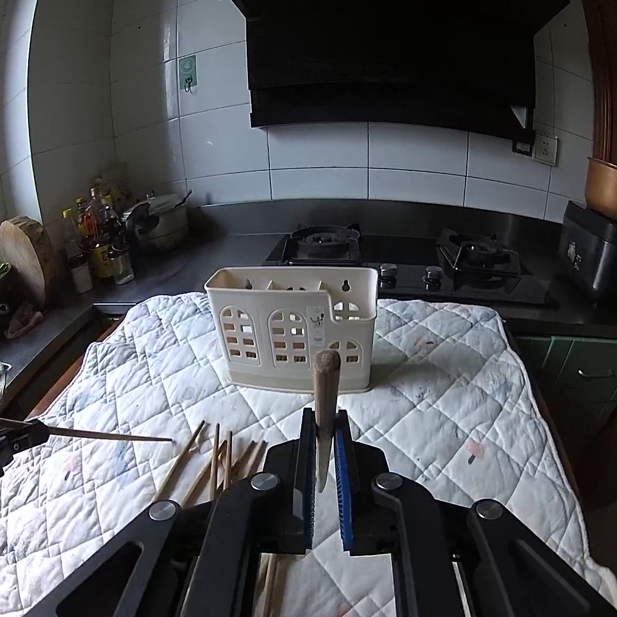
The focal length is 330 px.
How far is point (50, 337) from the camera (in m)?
0.608
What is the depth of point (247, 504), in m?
0.071
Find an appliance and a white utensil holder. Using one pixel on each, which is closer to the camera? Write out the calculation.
Appliance: pixel (596, 267), depth ~ 60.1 cm
White utensil holder: pixel (275, 315), depth ~ 35.8 cm
Compare the depths: 35.8 < 60.1
Answer: white utensil holder
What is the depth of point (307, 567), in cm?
23.2
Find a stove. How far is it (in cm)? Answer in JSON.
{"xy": [458, 267], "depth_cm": 78.2}
